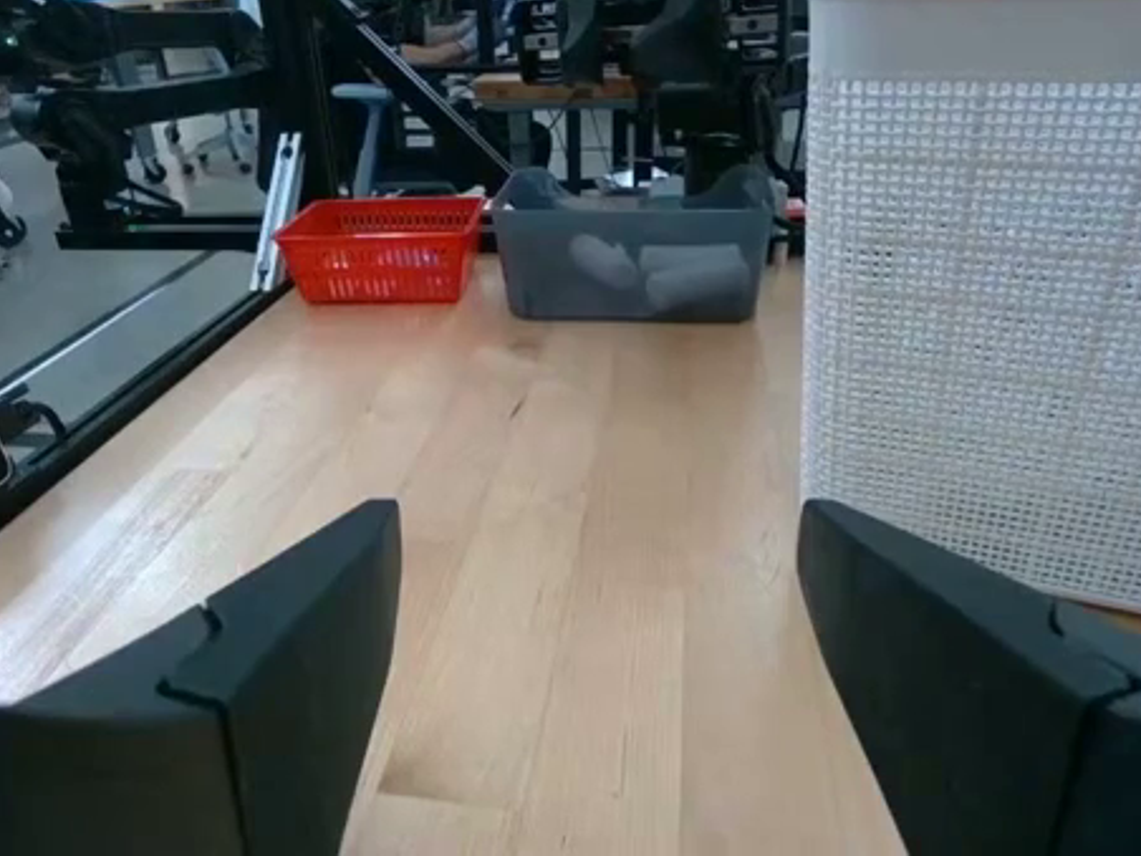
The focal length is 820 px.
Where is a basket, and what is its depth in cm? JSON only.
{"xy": [377, 251], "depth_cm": 60.0}
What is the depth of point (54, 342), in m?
2.668
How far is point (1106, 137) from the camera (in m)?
0.249
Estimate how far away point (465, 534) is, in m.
0.372
